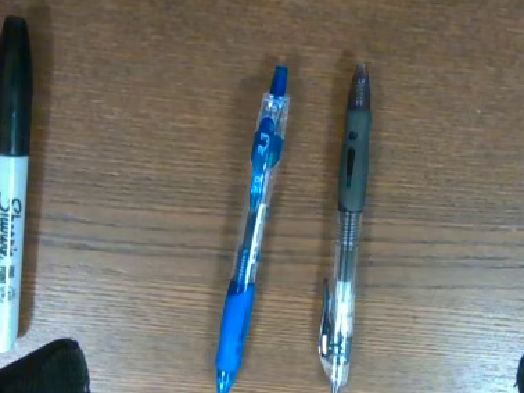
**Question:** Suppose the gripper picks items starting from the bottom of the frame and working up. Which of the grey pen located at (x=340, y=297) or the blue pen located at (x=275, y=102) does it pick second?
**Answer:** the blue pen

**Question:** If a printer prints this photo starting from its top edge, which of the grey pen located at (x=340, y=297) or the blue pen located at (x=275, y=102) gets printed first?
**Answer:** the blue pen

